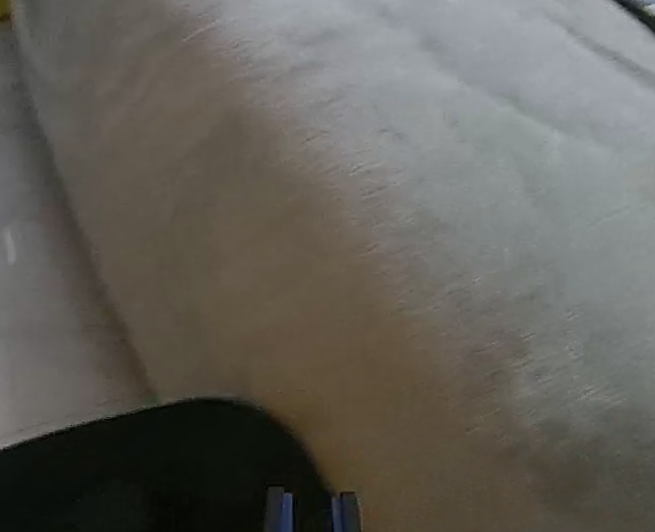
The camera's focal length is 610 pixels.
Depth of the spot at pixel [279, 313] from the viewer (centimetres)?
The spot at pixel [279, 313] sits about 28.5 centimetres away.
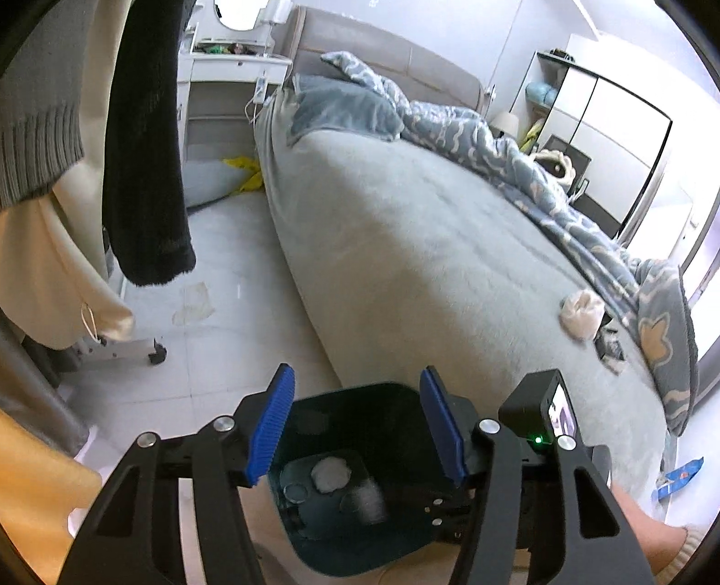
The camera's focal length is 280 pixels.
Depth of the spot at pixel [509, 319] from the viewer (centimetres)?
The spot at pixel [509, 319] sits about 29.7 centimetres away.
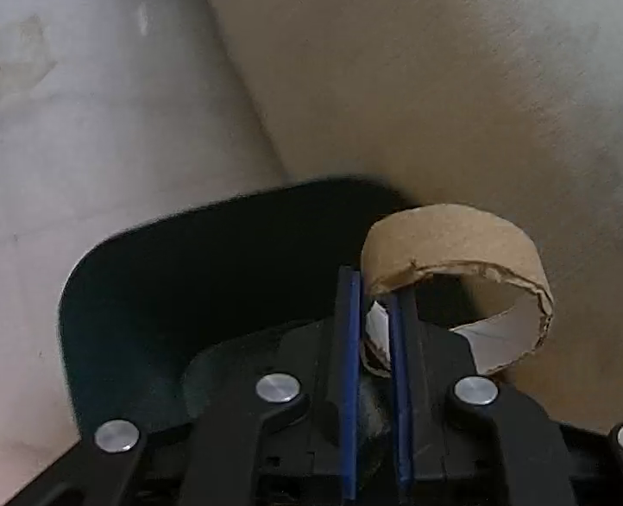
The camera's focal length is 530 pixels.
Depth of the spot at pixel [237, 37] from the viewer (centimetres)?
The spot at pixel [237, 37] sits about 52.2 centimetres away.
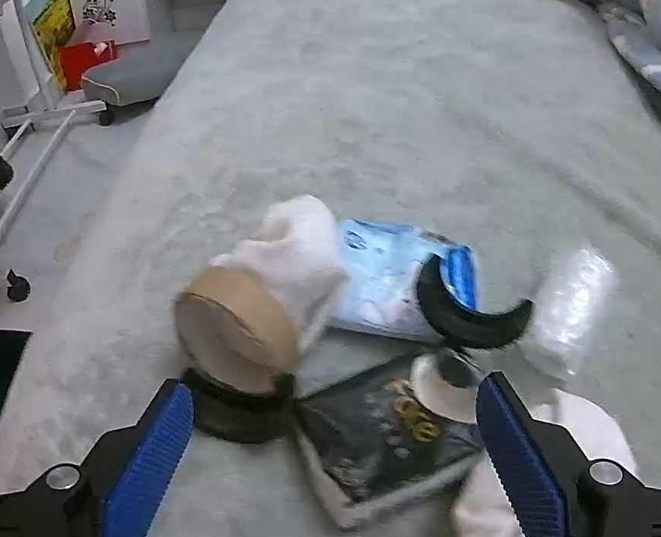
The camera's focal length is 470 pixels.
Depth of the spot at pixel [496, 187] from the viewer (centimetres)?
The spot at pixel [496, 187] sits about 28.8 centimetres away.
